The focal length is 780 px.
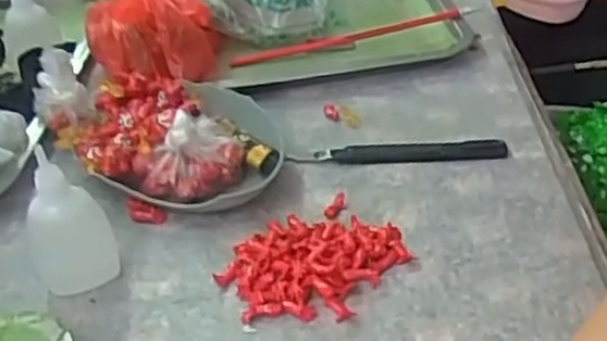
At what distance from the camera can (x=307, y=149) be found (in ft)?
1.904

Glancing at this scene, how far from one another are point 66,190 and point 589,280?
30.6cm

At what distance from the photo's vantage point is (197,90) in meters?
0.603

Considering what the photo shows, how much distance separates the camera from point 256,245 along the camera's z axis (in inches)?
19.15

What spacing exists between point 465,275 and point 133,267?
20.5 centimetres

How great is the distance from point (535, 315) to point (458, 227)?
8.6cm

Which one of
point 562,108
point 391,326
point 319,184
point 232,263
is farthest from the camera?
point 562,108

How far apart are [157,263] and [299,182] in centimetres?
11.4

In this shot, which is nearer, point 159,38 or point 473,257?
point 473,257

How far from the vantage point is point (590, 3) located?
4.004ft

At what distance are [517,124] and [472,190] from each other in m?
0.088

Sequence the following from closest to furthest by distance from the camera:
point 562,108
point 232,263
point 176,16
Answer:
point 232,263
point 176,16
point 562,108

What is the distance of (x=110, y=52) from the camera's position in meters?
0.634

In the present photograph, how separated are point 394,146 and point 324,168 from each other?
5.4 centimetres

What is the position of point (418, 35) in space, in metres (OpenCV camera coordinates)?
(0.102, -0.121, 0.695)

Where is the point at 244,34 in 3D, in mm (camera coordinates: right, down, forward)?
(-50, -117, 683)

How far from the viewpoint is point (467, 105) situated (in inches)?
23.84

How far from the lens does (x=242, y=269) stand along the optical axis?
482mm

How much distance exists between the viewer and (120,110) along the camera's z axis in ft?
1.851

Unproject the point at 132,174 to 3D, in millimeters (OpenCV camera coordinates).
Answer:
(-114, 3, 545)

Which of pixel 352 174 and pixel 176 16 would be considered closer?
pixel 352 174

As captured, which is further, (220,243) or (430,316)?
(220,243)

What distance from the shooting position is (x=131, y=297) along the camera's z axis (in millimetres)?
479
